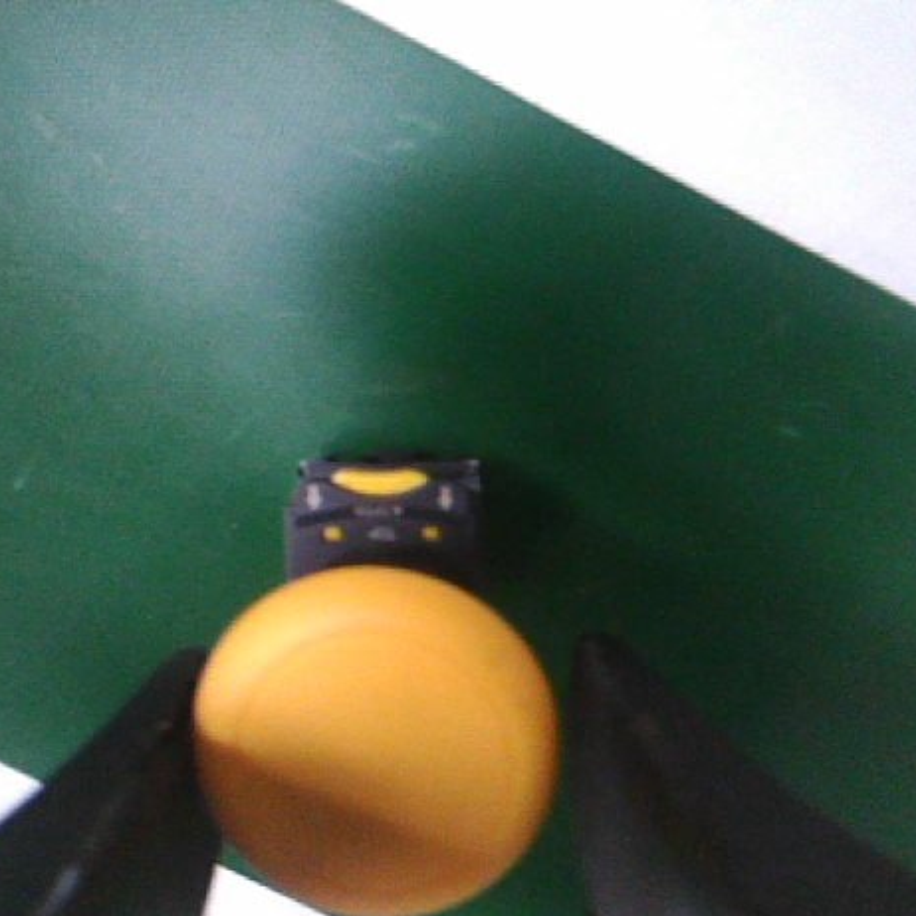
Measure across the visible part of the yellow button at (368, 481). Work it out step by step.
Actual size ≈ 1.2 cm
Opposite edges: (332, 481), (427, 481)
Apparent size = 427 - 332 = 95 px
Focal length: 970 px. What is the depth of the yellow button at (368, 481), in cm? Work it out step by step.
Depth = focal length * actual size / apparent size = 970 * 1.2 / 95 = 12.3 cm
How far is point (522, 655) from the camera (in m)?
0.101
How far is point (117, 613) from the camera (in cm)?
17.8
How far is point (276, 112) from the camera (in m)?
0.159
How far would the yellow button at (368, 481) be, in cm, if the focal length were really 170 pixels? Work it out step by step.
Depth = focal length * actual size / apparent size = 170 * 1.2 / 95 = 2.1 cm
